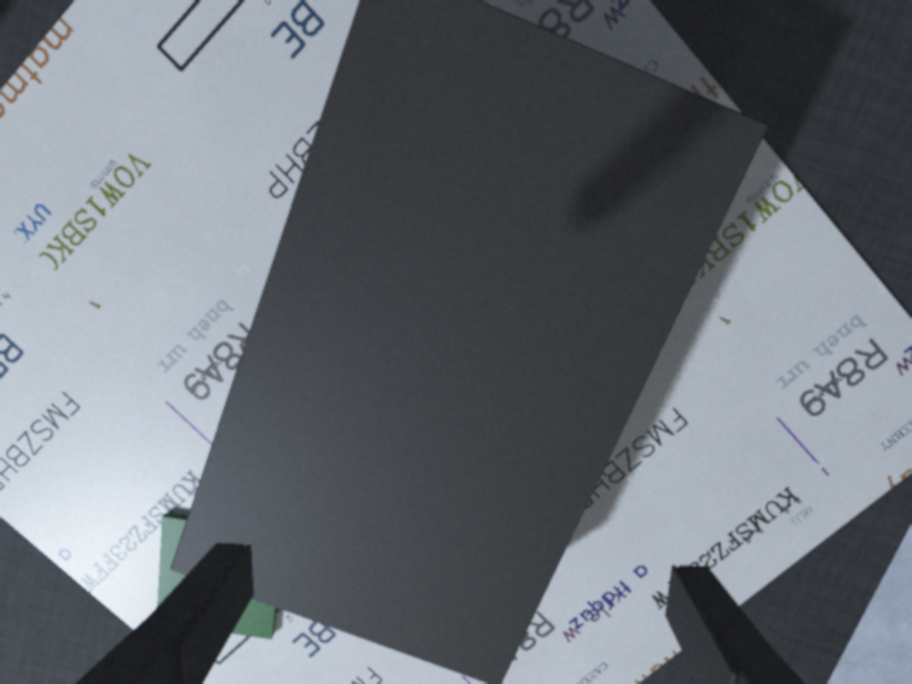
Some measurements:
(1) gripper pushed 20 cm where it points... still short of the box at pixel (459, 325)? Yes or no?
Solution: no
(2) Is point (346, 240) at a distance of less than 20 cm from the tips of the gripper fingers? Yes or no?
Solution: yes
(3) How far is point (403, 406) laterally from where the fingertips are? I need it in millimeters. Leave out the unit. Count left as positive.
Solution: 24
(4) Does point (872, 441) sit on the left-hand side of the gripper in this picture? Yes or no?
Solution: no
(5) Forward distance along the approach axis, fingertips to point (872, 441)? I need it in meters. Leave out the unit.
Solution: 0.168
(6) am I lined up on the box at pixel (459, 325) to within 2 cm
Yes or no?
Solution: no
